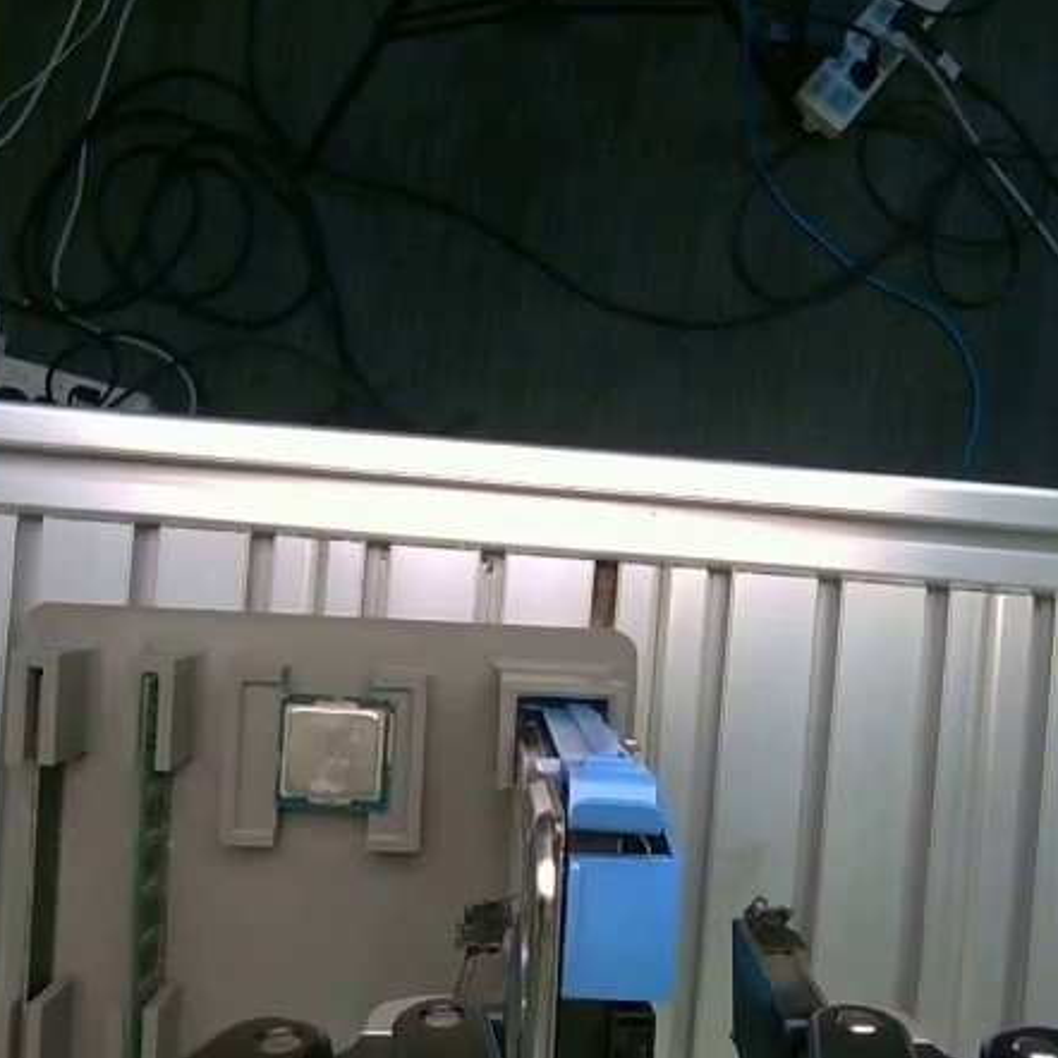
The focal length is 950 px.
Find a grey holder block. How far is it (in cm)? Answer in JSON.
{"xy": [393, 834], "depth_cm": 30.7}
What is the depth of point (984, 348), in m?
1.163
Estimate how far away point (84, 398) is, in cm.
112.1
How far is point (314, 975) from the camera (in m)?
0.314
